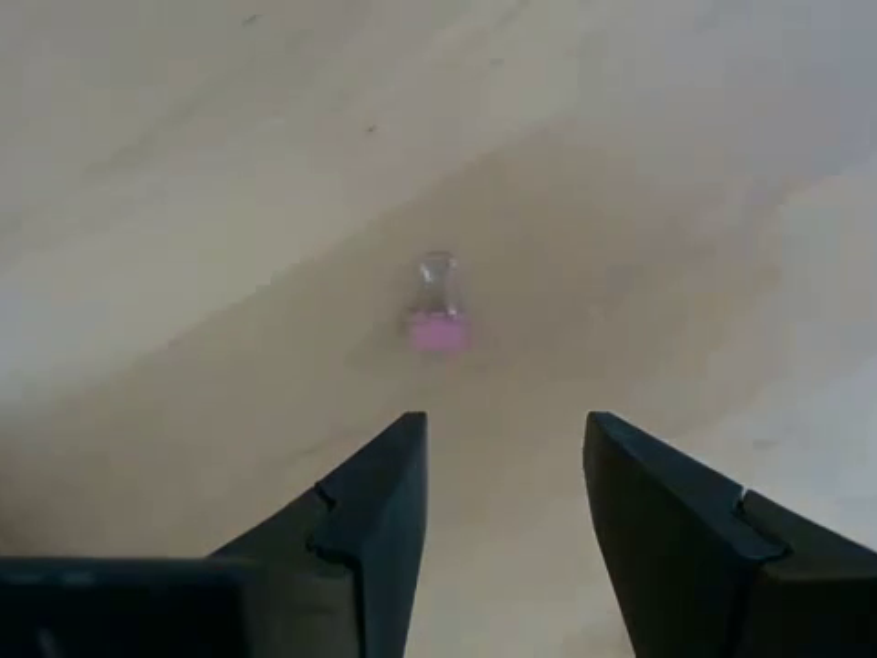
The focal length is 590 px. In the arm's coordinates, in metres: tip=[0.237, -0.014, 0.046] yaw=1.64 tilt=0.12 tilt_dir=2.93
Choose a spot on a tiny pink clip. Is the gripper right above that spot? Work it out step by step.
Tiny pink clip: at (439, 320)
Spot straight below the gripper: (464, 349)
Gap right in the picture: about -0.007 m
Gap up in the picture: about 0.009 m
Picture right, in the arm's axes = (cos(yaw), sin(yaw)) = (cos(1.64), sin(1.64)) = (-0.069, 0.998)
Picture up, in the arm's axes = (-sin(yaw), cos(yaw)) = (-0.998, -0.069)
Move = gap right * picture right + gap up * picture up = -0.007 * (-0.069, 0.998) + 0.009 * (-0.998, -0.069) = (-0.008, -0.008) m
Goal = tip + move = (0.237, -0.014) + (-0.008, -0.008) = (0.229, -0.022) m
Distance to move = sqrt((-0.008)^2 + (-0.008)^2) = 0.011 m
Lined up (within 0.02 m)? 0.011 < 0.02, so yes
